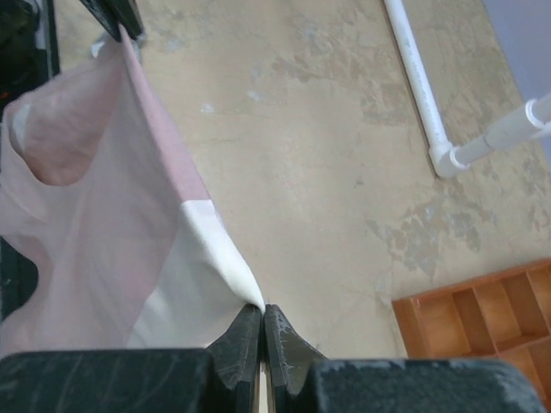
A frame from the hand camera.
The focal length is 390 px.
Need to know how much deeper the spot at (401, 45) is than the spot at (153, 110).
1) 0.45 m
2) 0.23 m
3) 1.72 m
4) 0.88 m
1)
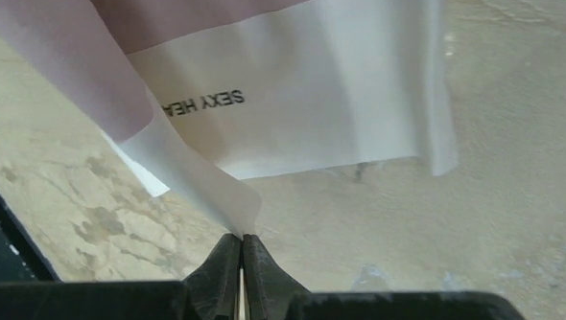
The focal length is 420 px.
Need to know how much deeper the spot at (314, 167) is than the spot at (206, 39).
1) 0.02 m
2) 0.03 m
2)
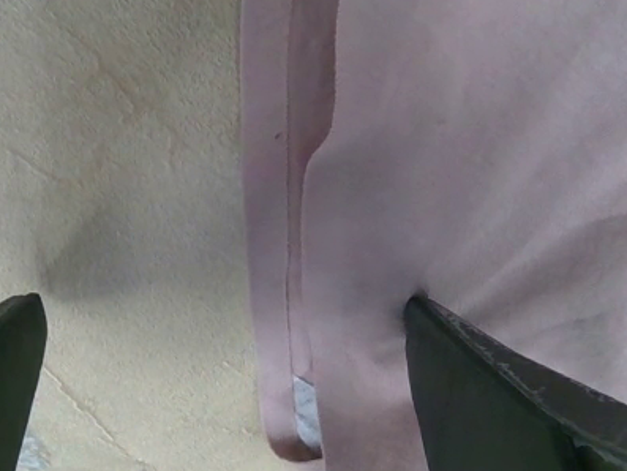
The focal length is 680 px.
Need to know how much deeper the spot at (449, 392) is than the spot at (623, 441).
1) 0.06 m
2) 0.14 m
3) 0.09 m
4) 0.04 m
4)
